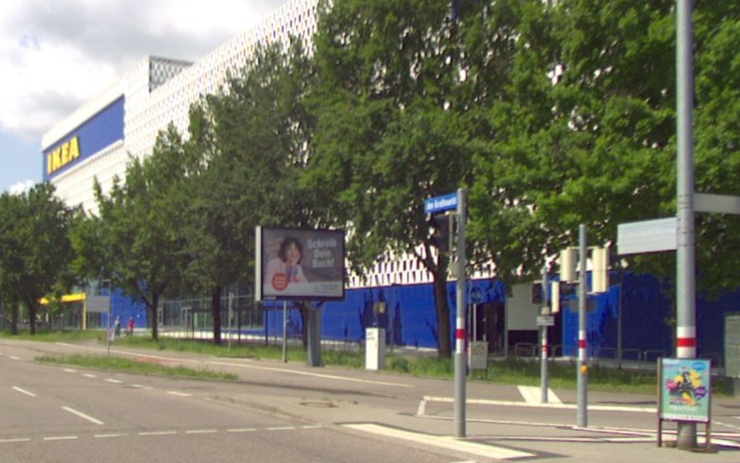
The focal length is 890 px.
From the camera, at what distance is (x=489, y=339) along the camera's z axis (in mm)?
61073

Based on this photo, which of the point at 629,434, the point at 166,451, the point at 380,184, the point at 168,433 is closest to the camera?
the point at 166,451

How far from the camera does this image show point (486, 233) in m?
31.4

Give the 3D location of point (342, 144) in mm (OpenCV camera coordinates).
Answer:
(-1214, -3409, 36845)

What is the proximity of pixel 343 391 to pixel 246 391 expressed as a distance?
3.18m

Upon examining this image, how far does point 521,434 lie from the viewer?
17.8 meters

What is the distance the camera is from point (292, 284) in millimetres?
34740

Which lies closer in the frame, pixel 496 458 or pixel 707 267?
pixel 496 458

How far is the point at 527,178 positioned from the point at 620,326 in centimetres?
2016

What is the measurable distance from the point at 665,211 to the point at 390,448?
15489 millimetres

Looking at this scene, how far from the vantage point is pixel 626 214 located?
28.1 m

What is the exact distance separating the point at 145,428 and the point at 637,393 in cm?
2138

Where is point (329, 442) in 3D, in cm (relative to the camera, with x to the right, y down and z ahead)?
(-67, 333, 1447)

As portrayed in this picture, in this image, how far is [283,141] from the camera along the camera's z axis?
47.1 metres

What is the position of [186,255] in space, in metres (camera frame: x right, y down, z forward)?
(-12.00, 1.46, 57.47)

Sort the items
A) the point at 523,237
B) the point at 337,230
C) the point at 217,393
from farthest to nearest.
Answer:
1. the point at 337,230
2. the point at 523,237
3. the point at 217,393

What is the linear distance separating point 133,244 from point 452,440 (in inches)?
1765

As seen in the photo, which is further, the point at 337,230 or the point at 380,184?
the point at 337,230

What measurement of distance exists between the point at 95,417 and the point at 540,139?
1878 cm

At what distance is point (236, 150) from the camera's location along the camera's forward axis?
1908 inches

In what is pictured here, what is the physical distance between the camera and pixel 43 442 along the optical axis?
13.4 m

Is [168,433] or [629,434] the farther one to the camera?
[629,434]

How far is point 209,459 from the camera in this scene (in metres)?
12.1
